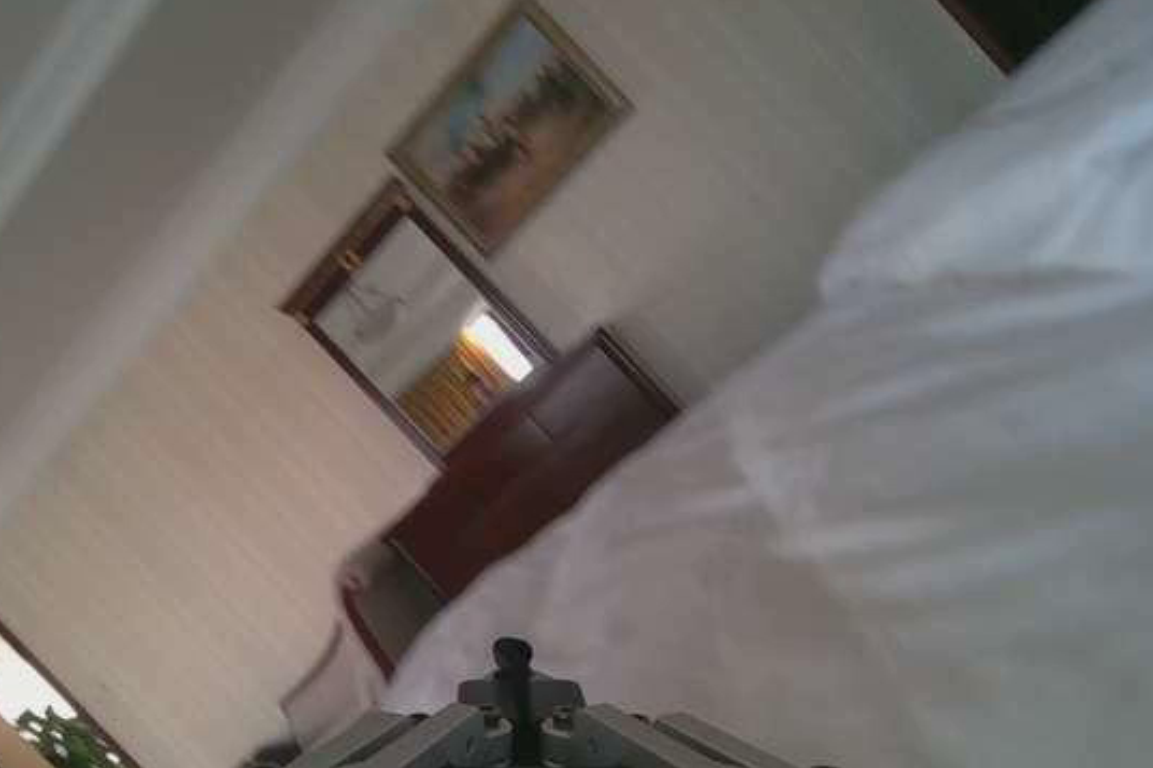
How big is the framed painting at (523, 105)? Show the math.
True size ≈ 80.8 cm
Endpoints: (432, 201), (579, 47)
Size in pixels = √((579 − 432)² + (201 − 47)²) = 213 px
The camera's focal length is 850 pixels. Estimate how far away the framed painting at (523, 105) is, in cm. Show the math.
Depth = focal length × true size / size in pixels = 850 × 80.8 / 213 = 322.4 cm
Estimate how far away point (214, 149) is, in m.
3.43
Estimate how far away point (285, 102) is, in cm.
343.4
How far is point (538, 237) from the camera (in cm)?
340.9
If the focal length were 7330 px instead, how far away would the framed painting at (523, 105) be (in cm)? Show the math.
Depth = focal length × true size / size in pixels = 7330 × 80.8 / 213 = 2780.6 cm
